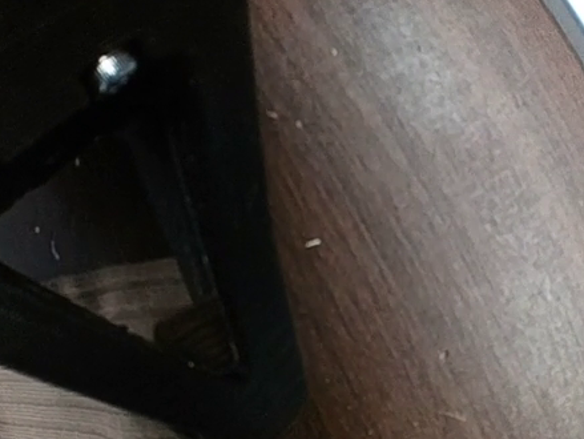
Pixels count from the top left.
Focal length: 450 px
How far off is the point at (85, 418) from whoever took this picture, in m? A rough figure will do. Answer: 0.10
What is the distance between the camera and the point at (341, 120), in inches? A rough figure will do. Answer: 4
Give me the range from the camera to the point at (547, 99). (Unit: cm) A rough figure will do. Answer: 9
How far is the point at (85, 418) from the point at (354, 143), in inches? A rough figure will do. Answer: 4
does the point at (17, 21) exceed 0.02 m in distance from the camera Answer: yes
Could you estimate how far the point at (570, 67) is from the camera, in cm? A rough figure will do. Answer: 8
